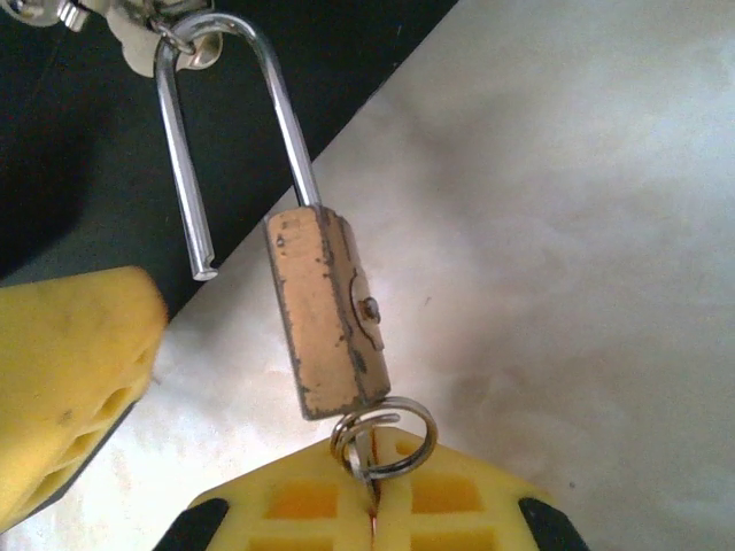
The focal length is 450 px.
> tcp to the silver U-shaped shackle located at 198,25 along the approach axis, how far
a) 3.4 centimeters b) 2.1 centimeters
a
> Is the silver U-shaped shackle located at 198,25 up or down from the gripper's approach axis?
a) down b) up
b
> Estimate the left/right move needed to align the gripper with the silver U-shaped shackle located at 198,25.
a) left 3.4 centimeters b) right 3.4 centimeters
a
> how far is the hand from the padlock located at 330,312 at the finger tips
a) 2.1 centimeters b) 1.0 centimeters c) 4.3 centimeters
c
